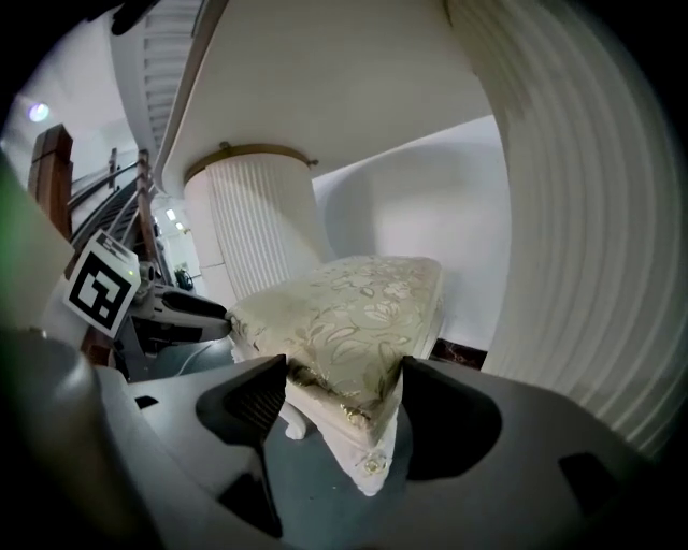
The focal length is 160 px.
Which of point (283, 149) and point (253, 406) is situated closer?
point (253, 406)

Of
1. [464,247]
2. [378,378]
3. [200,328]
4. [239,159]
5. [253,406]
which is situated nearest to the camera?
[253,406]

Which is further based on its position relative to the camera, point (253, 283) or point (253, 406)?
point (253, 283)

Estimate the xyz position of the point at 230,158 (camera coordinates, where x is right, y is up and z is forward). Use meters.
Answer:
(-0.237, 0.244, 0.253)

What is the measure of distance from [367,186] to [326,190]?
221mm

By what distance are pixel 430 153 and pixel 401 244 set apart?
0.977 feet

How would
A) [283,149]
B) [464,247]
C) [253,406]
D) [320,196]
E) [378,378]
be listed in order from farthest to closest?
[320,196] → [464,247] → [283,149] → [378,378] → [253,406]

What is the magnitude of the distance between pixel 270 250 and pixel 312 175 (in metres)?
0.382

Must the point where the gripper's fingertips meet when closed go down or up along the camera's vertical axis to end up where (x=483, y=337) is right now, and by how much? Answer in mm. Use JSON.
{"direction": "down", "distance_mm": 147}

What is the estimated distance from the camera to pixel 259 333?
4.28 inches

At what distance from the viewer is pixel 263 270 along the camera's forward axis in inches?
13.32

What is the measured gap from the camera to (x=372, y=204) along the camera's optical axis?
1.817ft

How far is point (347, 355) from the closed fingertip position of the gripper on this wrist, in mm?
25

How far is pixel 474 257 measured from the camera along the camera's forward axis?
0.382m

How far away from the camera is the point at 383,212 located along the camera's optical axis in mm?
535

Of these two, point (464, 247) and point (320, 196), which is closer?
point (464, 247)

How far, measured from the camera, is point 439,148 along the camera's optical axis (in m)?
0.347

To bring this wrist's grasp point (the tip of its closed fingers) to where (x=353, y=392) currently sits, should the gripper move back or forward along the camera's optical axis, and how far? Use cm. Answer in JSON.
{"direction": "back", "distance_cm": 3.4}

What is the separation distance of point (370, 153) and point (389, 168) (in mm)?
80

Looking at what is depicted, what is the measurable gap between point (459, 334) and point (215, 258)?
73.6 cm

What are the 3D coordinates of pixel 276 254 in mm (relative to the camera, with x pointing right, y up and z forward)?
(-152, 48, 347)

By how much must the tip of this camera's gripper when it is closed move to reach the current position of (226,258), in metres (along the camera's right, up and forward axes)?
(-0.250, 0.090, 0.201)

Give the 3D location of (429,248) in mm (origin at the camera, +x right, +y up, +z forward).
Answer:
(265, 84, 468)

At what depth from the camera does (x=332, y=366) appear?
3.18 inches

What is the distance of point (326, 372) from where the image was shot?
0.080m

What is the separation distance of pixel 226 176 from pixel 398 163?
47.6 centimetres

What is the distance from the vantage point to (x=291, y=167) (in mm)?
346
